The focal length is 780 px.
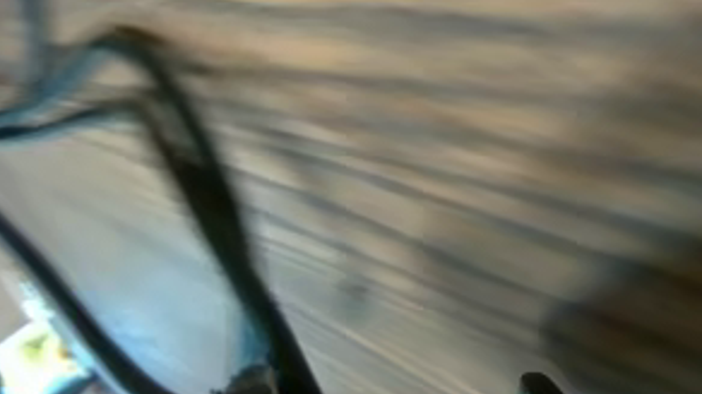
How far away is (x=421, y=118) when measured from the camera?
0.282ft

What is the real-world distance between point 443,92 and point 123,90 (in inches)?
4.14

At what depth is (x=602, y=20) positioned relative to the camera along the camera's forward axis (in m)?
0.06

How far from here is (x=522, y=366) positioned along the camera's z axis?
10.4 centimetres

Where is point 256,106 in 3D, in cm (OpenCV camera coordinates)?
(-1.4, -1.4, 11.9)

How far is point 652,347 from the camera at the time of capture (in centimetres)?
7.9

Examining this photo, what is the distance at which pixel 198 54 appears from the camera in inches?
4.85

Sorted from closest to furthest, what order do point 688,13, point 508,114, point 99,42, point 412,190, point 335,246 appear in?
point 688,13, point 508,114, point 412,190, point 335,246, point 99,42

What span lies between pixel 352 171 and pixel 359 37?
0.085ft

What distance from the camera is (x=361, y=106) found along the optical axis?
94mm

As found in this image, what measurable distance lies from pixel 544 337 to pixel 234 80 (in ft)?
0.19

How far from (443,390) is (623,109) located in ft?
0.26

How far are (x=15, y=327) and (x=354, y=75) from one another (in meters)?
1.01

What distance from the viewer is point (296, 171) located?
122 millimetres

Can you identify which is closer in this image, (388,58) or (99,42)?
(388,58)

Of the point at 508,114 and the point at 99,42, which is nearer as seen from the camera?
the point at 508,114

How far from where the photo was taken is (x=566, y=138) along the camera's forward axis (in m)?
0.07

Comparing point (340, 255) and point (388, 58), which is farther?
point (340, 255)

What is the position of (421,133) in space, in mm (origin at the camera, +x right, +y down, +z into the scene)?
(8, -7, 88)

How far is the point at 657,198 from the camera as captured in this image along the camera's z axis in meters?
0.07

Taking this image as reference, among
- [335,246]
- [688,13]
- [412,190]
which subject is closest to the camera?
[688,13]

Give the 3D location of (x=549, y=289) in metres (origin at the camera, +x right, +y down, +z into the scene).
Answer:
(0.022, 0.010, 0.087)
